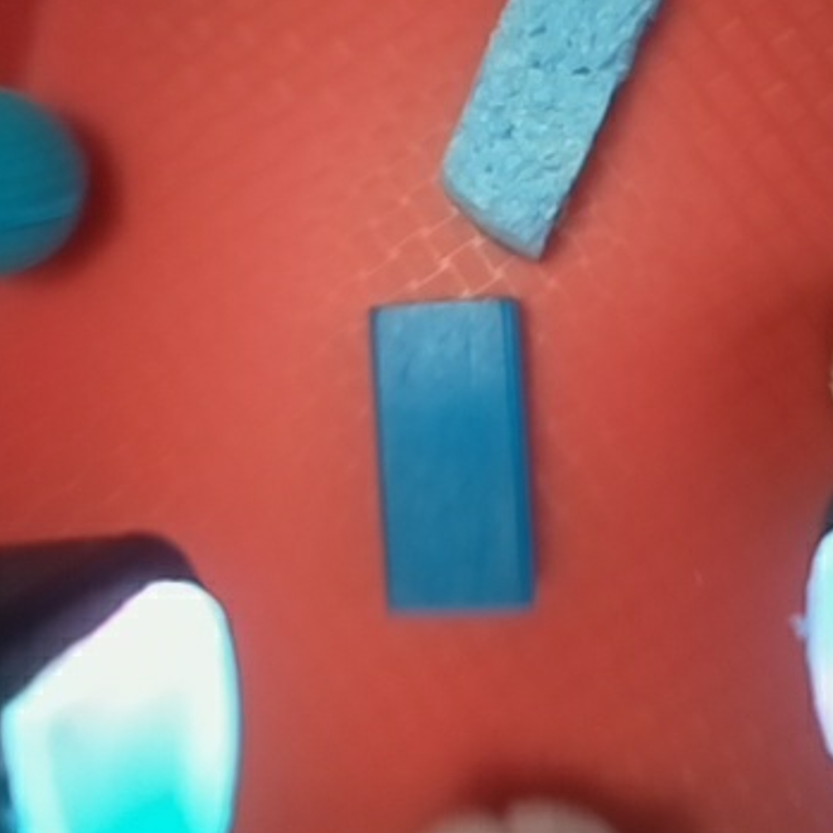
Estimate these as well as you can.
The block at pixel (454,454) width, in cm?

My estimate is 3.1cm.

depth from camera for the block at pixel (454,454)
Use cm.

The camera is 16.0cm from the block at pixel (454,454).

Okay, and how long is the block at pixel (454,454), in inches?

2.5in or so.

